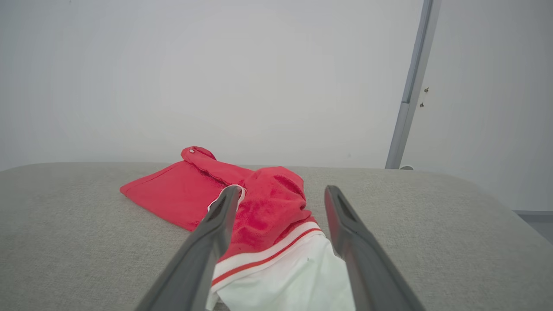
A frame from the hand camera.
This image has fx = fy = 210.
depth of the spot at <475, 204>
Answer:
The depth is 30.9 cm.
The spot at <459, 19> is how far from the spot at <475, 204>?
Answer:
Estimated: 42.9 cm.
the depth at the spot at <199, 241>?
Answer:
I'd estimate 7.4 cm.
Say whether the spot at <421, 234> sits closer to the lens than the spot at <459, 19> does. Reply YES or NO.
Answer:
YES
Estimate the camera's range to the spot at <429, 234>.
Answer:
Approximately 25.2 cm.
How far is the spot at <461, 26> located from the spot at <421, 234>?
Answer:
About 51.2 cm, straight-line.
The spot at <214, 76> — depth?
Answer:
It's about 51.6 cm away.
